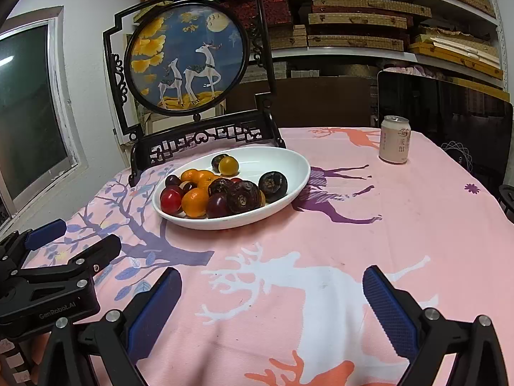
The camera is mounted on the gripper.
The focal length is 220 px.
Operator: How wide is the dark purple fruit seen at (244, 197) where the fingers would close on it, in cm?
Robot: It's about 3.9 centimetres across.
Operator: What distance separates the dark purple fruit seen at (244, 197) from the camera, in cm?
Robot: Approximately 24.5 centimetres.
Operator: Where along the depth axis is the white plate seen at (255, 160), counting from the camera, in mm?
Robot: About 426 millimetres.
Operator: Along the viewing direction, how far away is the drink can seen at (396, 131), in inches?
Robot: Roughly 14.0 inches.
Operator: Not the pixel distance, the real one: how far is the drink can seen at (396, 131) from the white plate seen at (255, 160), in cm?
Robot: About 28.5 centimetres, straight-line.
